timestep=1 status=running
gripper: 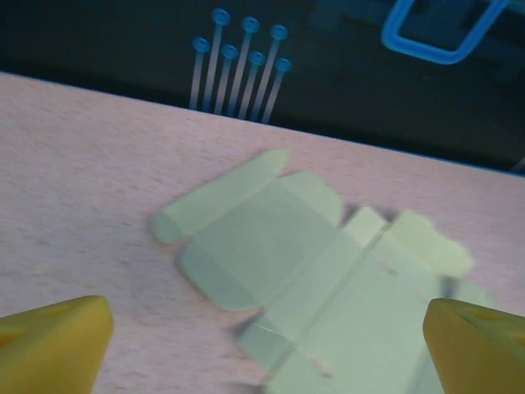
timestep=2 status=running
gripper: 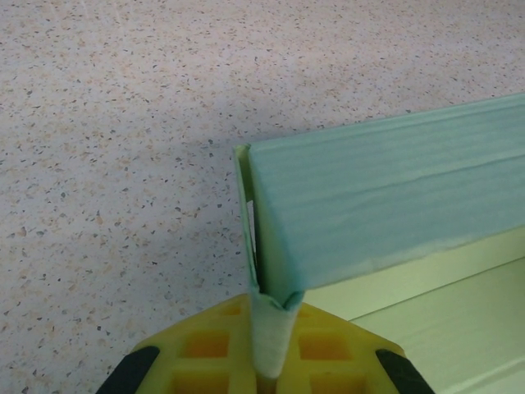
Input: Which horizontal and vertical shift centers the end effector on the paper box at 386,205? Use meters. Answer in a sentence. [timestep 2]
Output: To center the paper box at 386,205 on the tool axis, the gripper moves 0.022 m right and 0.044 m up.
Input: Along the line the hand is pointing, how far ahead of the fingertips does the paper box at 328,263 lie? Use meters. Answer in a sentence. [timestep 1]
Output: Along the tool axis, the paper box at 328,263 sits beyond the tool tip by 0.208 m.
